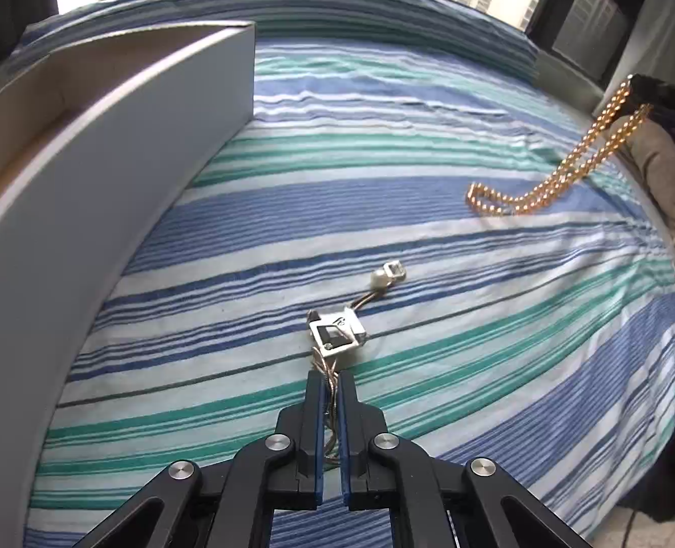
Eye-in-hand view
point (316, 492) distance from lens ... 60 mm
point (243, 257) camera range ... 183 mm
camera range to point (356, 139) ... 267 mm
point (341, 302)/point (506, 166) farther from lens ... Point (506, 166)
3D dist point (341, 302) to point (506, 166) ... 268 mm
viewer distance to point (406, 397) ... 155 mm
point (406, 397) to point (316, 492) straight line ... 105 mm
